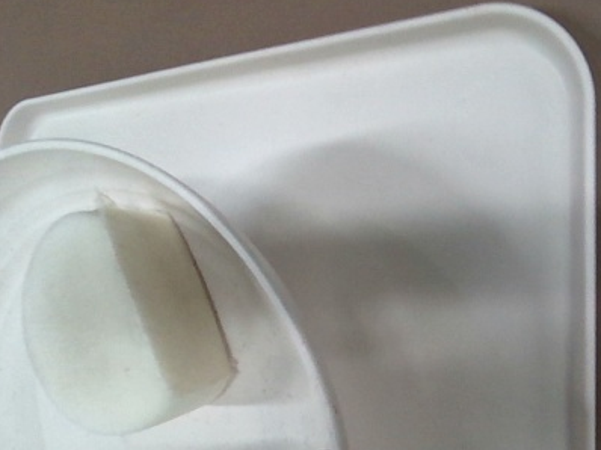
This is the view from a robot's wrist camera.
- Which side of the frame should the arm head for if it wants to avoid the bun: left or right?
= right
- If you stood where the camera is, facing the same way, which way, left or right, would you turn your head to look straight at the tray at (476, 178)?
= right
